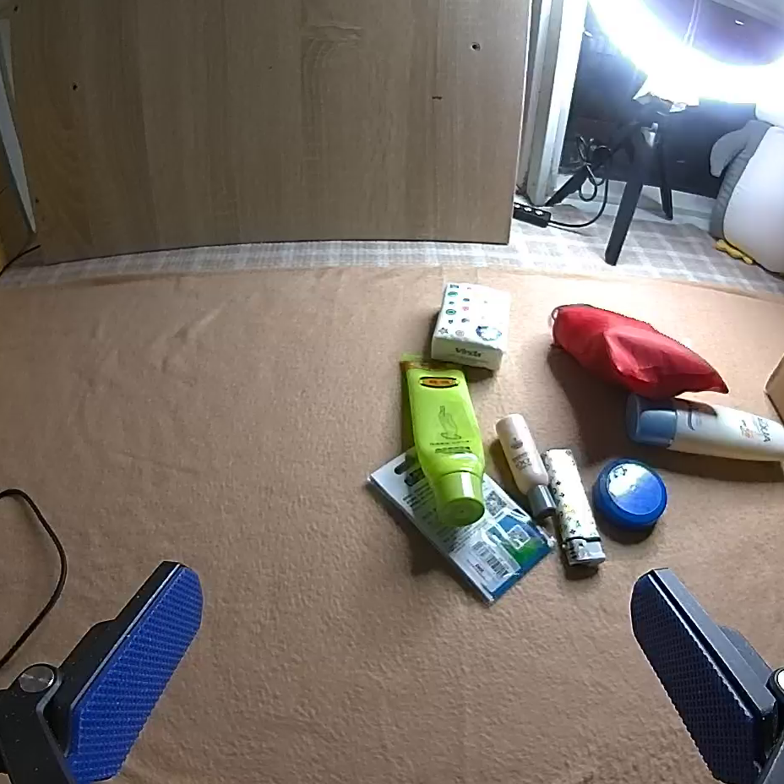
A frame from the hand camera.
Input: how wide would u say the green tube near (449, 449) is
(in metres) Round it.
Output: 0.04 m
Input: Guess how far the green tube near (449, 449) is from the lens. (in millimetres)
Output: 303 mm
